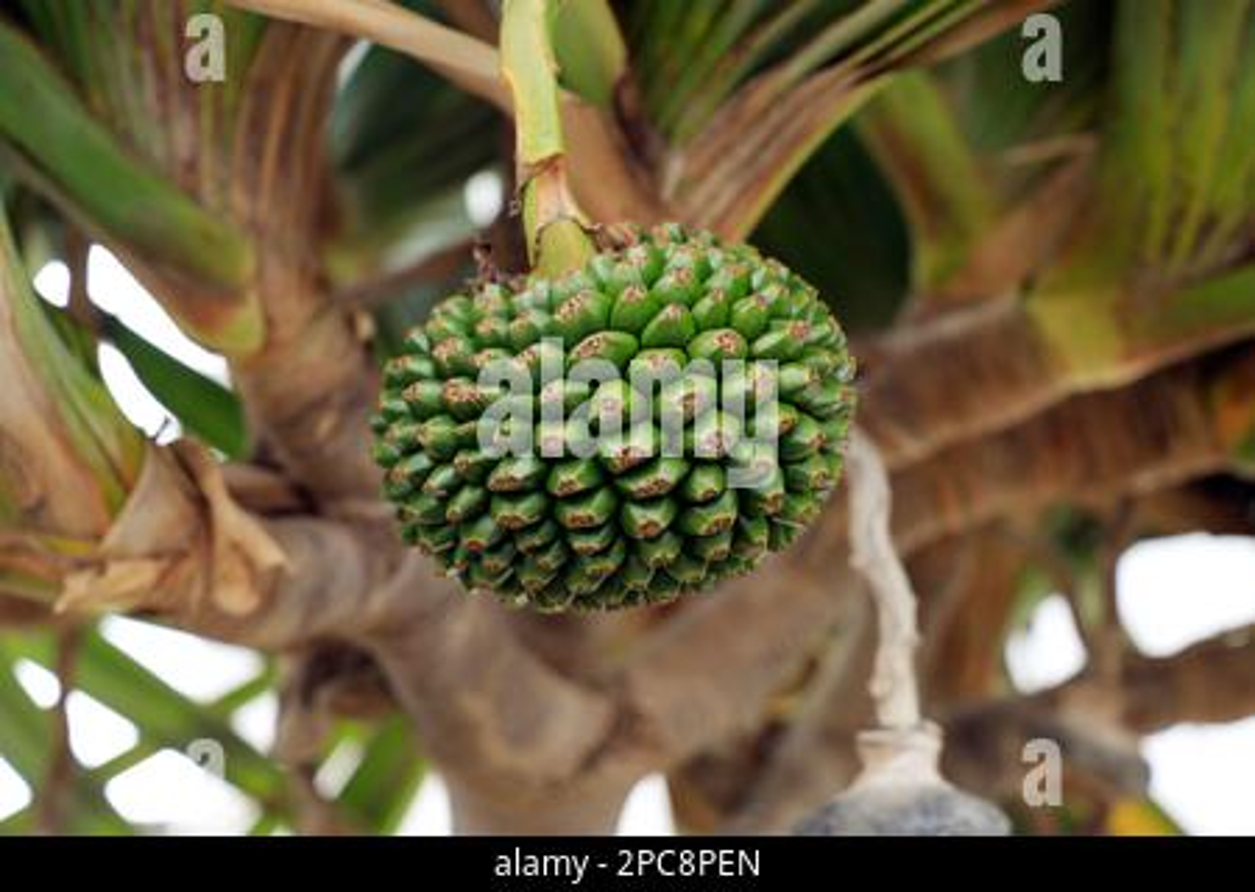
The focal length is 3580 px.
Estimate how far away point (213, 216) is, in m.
1.50
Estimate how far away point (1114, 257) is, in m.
1.68
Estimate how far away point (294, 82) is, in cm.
154.2
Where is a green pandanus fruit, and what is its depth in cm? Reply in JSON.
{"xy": [620, 422], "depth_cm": 125.6}
